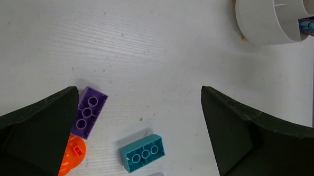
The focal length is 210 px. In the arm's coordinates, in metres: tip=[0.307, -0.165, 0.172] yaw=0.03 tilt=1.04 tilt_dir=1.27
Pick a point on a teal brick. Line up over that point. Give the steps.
Teal brick: at (143, 152)
Going straight down, the gripper lands at: (91, 87)
Error right in the image ≈ 0.083 m
Error up in the image ≈ -0.102 m
Image right, in the arm's axes = (cos(yaw), sin(yaw)) = (cos(0.03), sin(0.03)) = (1.000, 0.030)
Image up, in the arm's axes = (-sin(yaw), cos(yaw)) = (-0.030, 1.000)
Move = error right · image right + error up · image up = 0.083 · (1.000, 0.030) + (-0.102) · (-0.030, 1.000) = (0.086, -0.100) m
New position = tip + move = (0.307, -0.165) + (0.086, -0.100) = (0.393, -0.265) m
Length of the move = √(0.086² + (-0.100)²) = 0.132 m
Lined up already (within 0.02 m)? 0.132 ≥ 0.02, so no
